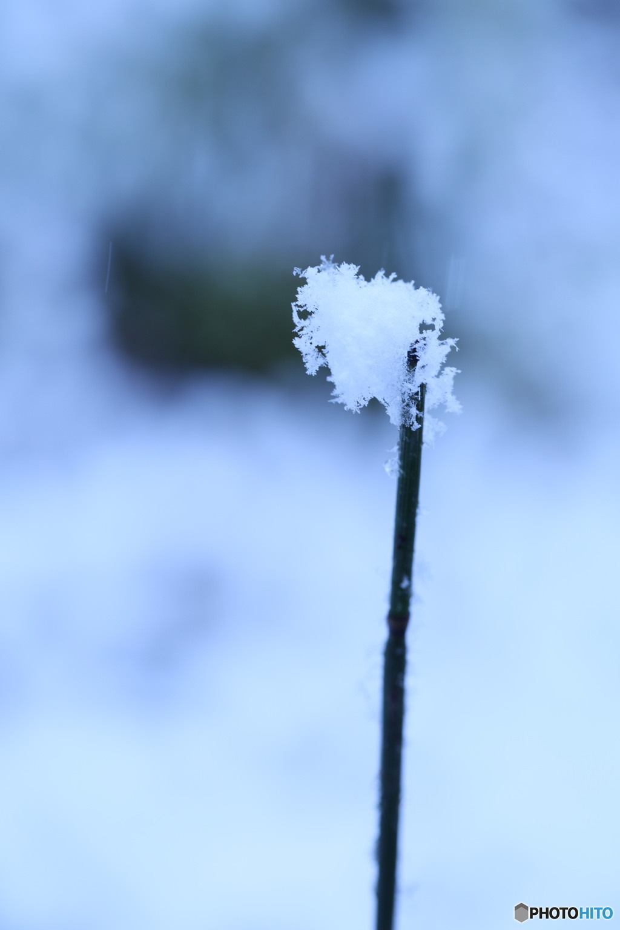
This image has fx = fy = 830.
At its longest, the snow clump located at (373, 339) measures roughly 25 millimetres.
